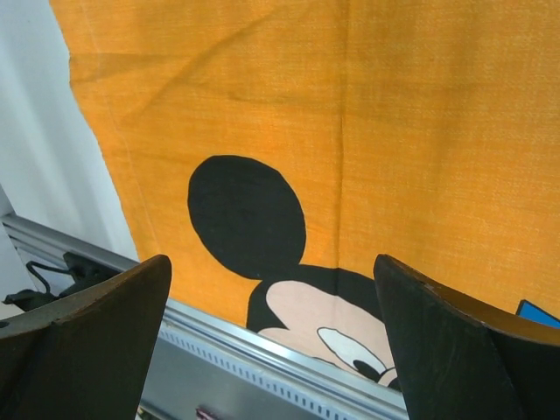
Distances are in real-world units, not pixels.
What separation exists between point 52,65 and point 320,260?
34.8 cm

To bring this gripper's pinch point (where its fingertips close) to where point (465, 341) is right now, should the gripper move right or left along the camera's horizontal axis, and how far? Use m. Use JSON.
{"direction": "right", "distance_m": 0.047}

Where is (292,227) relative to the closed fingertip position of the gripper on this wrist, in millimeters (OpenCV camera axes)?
(15, -8, 157)

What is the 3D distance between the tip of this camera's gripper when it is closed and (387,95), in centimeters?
13.5

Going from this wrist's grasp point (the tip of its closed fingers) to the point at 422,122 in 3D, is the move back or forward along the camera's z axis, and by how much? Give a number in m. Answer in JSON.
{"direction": "forward", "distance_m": 0.063}

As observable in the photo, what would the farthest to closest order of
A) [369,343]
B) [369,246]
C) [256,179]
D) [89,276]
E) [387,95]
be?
[89,276], [369,343], [256,179], [369,246], [387,95]

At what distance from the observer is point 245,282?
15.00 inches

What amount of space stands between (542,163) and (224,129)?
221 millimetres

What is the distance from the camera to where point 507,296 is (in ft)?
0.79

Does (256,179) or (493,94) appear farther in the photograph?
(256,179)

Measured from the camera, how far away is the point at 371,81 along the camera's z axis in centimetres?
21.5

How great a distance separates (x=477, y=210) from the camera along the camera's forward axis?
0.22 meters

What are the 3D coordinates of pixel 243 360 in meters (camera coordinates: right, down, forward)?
(-0.050, 0.201, 0.467)

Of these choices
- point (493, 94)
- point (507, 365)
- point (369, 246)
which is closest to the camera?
point (507, 365)

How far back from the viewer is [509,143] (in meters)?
0.20

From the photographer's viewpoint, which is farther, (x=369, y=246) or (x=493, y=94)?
(x=369, y=246)

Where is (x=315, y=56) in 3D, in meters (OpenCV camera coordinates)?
(0.023, -0.102, 0.223)

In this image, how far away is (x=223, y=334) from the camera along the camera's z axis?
1.520 feet

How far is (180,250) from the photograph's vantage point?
412 millimetres

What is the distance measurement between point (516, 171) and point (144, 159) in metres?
0.33

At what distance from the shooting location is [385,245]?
270mm

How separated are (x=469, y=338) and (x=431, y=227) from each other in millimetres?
180

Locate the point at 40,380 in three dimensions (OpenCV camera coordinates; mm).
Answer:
(-47, 33, 67)

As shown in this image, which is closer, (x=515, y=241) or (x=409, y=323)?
(x=409, y=323)

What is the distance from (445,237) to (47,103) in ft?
1.47

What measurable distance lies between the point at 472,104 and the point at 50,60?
403 mm

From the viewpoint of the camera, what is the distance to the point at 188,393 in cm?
62.0
